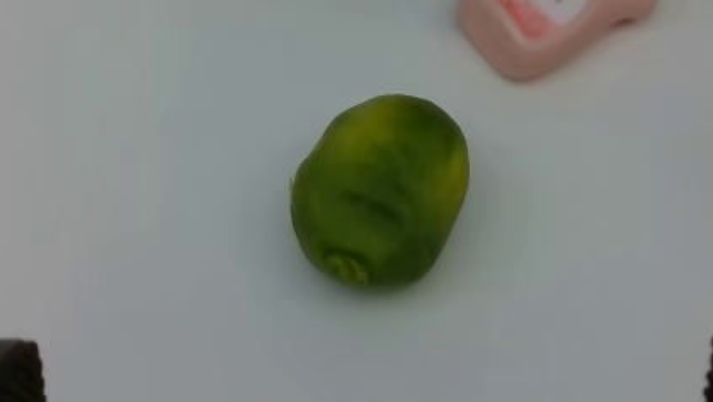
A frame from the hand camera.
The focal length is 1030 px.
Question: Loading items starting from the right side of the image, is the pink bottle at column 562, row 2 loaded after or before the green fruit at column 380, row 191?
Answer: before

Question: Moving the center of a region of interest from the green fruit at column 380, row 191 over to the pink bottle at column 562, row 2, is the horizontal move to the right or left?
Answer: right

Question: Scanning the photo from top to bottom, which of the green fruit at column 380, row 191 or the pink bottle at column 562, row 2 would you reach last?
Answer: the green fruit

